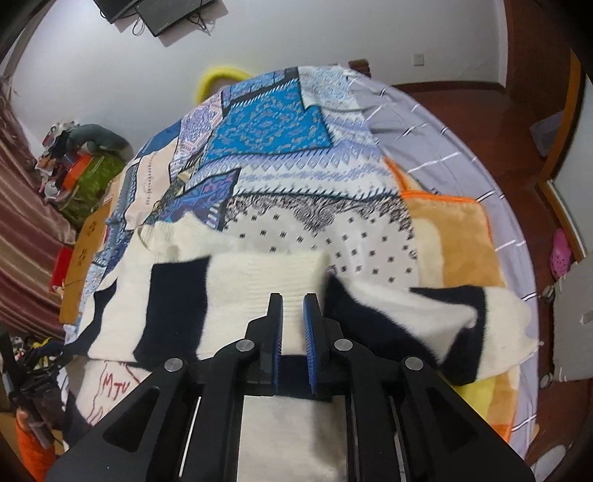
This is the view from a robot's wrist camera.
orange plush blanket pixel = 452,237
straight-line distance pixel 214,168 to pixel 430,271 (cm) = 34.4
